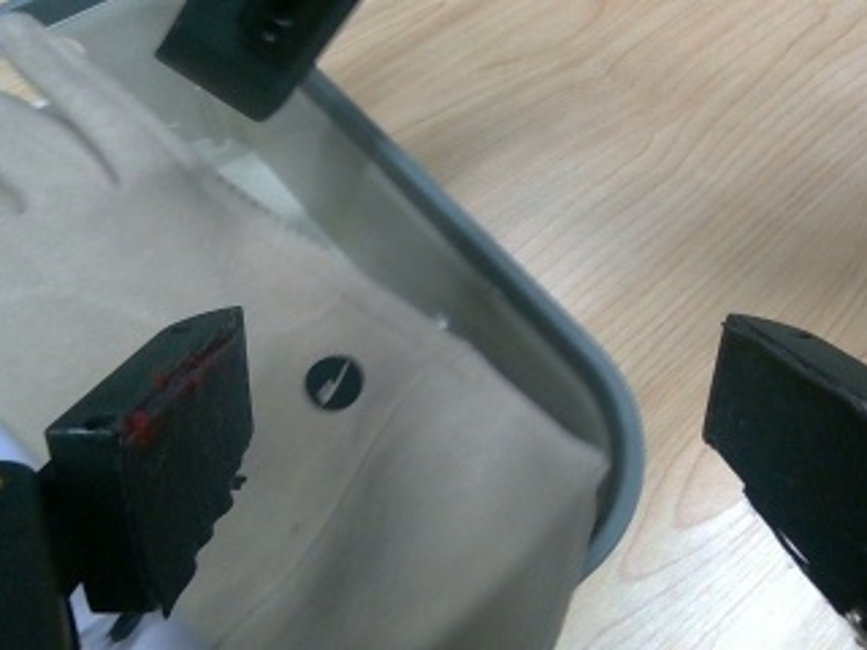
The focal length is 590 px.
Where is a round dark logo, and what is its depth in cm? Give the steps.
Pixel: (334, 380)
Edge pixels: (307, 383), (361, 383)
Apparent size = 361 - 307 = 54 px
Physical size ≈ 1.3 cm
Depth = focal length · physical size / apparent size = 590 · 1.3 / 54 = 14.2 cm
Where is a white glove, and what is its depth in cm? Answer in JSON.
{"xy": [402, 532], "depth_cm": 11.3}
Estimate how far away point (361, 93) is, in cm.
31.8
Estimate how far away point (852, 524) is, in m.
0.07
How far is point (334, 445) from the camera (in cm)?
12.8
